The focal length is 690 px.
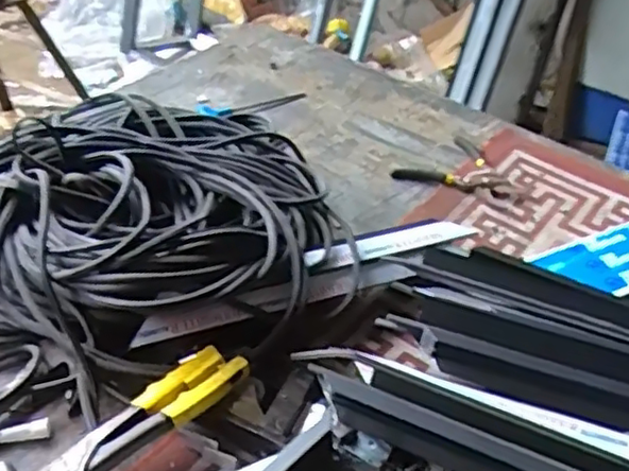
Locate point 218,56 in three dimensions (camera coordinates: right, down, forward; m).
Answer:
(-0.174, -0.324, 1.253)

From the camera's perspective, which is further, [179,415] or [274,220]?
[274,220]

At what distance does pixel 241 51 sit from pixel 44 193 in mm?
584

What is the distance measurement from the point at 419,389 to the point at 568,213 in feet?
1.427

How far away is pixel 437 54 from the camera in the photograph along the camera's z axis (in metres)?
2.496

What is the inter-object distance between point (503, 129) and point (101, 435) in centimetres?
82.1

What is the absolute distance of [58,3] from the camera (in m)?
2.544

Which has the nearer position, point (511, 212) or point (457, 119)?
point (511, 212)

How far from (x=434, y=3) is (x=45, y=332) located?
210.2 cm

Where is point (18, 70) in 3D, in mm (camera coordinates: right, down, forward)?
(-990, -553, 2288)

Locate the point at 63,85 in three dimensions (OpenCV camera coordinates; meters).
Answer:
(-0.789, -0.472, 2.154)

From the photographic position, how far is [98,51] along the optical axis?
229.4cm

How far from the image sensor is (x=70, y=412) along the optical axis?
0.697 m

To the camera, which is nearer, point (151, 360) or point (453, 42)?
point (151, 360)

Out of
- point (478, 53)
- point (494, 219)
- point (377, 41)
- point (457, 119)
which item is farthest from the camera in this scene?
point (377, 41)

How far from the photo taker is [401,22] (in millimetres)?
2498

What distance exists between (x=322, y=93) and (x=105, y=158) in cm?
52.3

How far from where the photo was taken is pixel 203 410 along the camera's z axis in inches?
26.36

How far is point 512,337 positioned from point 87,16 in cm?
221.2

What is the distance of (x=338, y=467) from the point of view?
0.638 meters

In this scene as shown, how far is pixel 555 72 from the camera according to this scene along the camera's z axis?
88.97 inches

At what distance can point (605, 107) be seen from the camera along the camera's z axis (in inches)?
83.78

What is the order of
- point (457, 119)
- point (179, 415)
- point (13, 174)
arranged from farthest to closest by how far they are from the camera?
point (457, 119), point (13, 174), point (179, 415)
